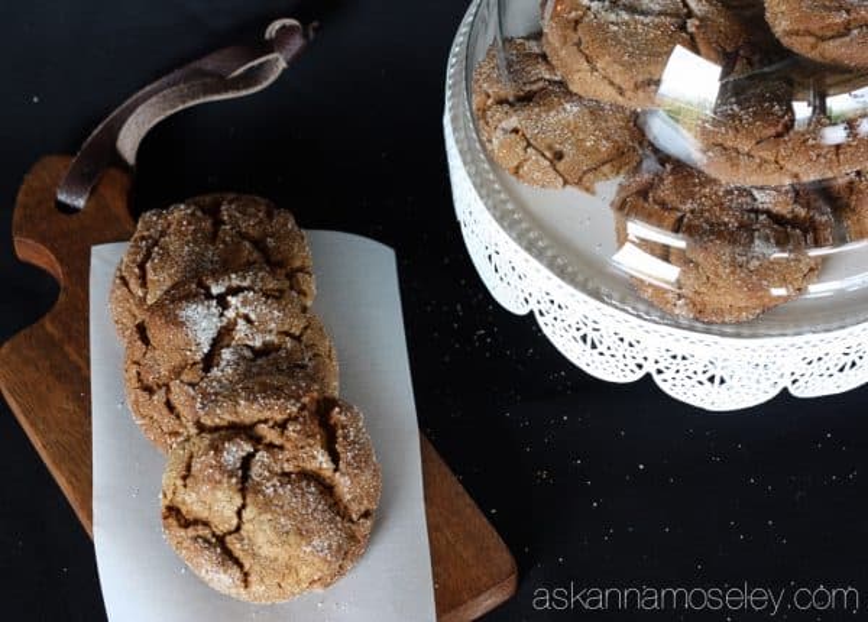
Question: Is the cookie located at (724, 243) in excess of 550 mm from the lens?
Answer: yes

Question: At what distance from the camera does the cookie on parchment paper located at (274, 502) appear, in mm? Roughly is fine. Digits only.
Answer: 722

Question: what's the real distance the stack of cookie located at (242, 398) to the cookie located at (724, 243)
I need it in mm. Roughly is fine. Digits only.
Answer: 193

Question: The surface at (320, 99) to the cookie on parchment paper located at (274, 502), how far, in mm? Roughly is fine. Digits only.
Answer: 262

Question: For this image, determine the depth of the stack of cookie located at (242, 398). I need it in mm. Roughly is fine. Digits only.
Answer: 738

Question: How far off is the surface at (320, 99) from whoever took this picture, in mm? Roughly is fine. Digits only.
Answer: 917

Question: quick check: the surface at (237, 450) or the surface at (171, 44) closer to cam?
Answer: surface at (237, 450)

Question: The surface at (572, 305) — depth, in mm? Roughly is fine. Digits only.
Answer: 755

